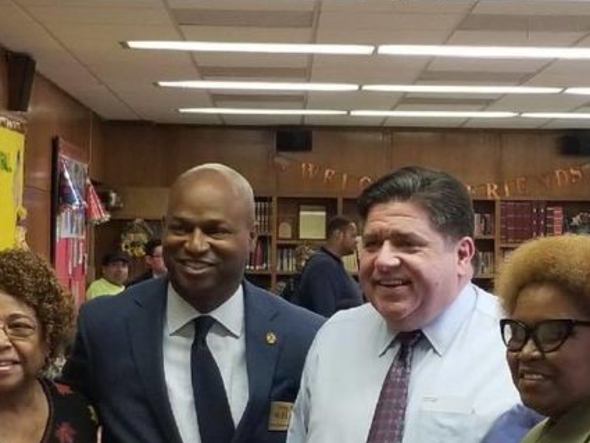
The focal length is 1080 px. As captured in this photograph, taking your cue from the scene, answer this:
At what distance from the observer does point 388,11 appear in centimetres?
590

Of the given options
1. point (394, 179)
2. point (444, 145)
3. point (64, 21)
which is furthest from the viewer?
point (444, 145)

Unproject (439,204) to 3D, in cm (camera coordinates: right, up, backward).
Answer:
(30, 4, -225)

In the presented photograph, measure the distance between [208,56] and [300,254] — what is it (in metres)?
4.64

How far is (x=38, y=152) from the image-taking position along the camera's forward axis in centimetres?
845

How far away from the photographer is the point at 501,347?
2.23m

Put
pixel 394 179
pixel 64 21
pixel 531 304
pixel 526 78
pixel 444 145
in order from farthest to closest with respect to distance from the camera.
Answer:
1. pixel 444 145
2. pixel 526 78
3. pixel 64 21
4. pixel 394 179
5. pixel 531 304

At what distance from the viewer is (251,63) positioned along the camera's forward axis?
777 cm

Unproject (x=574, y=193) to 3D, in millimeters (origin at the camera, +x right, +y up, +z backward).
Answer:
(3143, 316, -12004)

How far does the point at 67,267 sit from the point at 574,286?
781 cm

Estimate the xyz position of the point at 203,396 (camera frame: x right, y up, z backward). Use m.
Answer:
(-0.21, -0.40, -2.43)

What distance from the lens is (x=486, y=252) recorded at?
12.1m

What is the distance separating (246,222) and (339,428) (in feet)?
1.83

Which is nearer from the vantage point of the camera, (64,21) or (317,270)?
(64,21)

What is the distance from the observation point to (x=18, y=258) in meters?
2.34

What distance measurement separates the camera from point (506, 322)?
176 centimetres

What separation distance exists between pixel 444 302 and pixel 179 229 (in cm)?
64

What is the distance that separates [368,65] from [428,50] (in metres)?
0.72

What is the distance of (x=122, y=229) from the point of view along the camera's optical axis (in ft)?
38.7

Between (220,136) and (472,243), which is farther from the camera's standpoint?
(220,136)

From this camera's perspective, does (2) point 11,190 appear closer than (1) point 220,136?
Yes

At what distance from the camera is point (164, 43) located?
7.03 m

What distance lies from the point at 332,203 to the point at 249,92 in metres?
3.09
